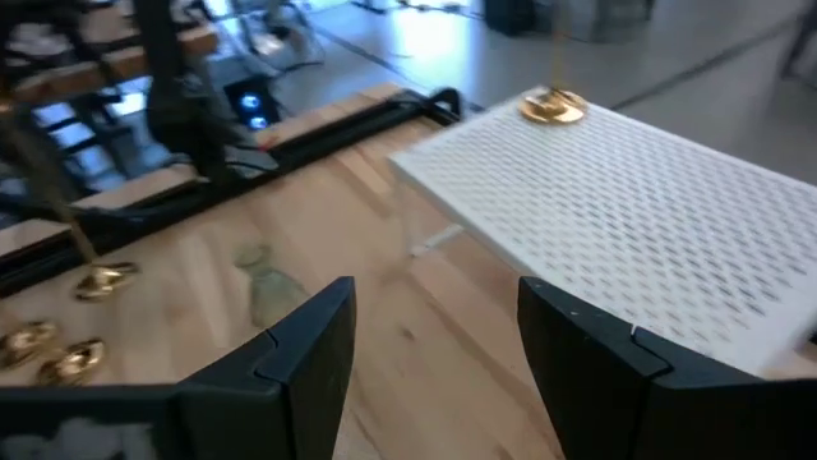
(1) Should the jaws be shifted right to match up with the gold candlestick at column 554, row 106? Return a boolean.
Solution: true
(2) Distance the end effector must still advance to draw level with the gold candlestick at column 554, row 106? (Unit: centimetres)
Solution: Estimated 34.1 cm.
